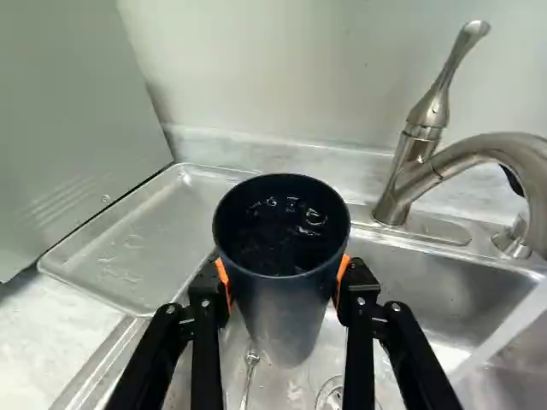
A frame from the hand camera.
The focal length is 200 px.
[INFO] real distance the metal tray near (128, 256) to point (201, 204): 6.0 in.
[INFO] the sink near (419, 272) z distance from camera: 13.7 in.
[INFO] viewer distance to point (436, 368): 3.4 in.
[INFO] point (201, 204) behind the metal tray near (128, 256) (depth): 4.0 in.
[INFO] point (114, 249) distance from lens: 12.8 in.
[INFO] camera-nearest of point (314, 73) and point (176, 137): Point (314, 73).
